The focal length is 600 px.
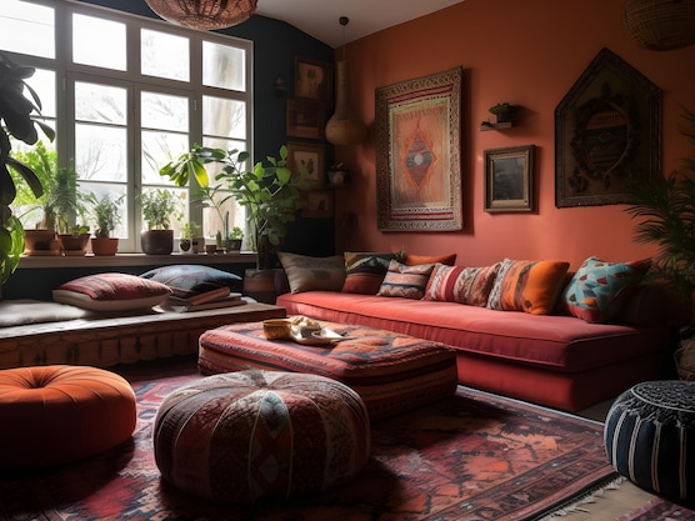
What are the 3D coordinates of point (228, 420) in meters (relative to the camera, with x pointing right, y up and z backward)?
(-0.41, -0.55, -2.05)

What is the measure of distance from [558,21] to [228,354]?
3.34 metres

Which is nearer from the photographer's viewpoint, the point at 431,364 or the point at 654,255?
the point at 431,364

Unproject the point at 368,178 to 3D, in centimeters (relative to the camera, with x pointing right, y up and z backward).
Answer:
(21, 83, -604)

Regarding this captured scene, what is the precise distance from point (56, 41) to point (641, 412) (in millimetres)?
4768

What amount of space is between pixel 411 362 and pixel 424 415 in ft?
0.91

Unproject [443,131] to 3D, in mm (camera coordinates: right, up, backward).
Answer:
(834, 1124, -5251)

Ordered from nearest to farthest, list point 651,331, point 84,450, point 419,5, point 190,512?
point 190,512 < point 84,450 < point 651,331 < point 419,5

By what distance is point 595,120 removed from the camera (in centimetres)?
422

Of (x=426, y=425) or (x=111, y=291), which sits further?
(x=111, y=291)

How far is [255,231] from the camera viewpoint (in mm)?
5604

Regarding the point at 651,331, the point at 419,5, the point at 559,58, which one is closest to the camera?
the point at 651,331

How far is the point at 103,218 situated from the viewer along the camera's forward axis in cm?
471

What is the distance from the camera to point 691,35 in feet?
11.4

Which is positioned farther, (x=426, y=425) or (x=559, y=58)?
(x=559, y=58)

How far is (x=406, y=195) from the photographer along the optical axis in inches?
221

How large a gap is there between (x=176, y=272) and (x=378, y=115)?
2.55 metres

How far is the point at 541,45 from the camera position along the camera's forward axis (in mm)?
4538

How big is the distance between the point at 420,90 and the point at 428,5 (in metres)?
0.71

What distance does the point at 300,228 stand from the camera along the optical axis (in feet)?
20.3

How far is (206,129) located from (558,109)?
3.09m

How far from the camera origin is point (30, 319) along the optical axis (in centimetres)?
367

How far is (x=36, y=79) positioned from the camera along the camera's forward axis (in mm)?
4638
